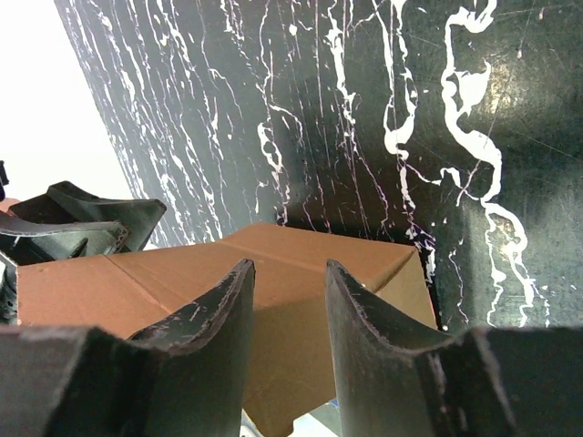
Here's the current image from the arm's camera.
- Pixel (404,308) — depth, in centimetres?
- 20.8 centimetres
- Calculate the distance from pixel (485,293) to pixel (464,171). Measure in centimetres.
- 7.1 centimetres
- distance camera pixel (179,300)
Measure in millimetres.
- 176 millimetres
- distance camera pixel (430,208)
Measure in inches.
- 8.1 inches
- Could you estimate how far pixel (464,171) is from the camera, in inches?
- 7.1 inches
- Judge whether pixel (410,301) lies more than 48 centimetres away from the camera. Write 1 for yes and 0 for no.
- 0
